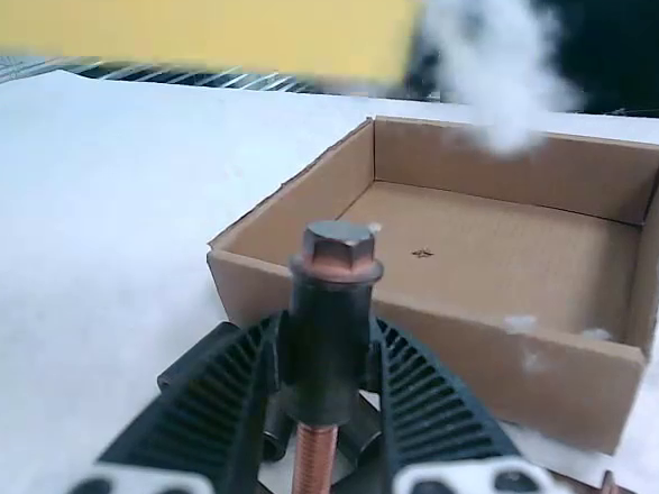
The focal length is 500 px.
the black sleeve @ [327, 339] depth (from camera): 11.0 centimeters
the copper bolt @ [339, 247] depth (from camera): 10.4 centimeters
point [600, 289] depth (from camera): 22.4 centimeters
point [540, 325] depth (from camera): 21.0 centimeters
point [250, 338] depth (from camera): 11.3 centimeters
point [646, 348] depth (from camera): 14.3 centimeters
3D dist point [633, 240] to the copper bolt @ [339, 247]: 21.2 centimeters
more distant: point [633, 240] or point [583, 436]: point [633, 240]
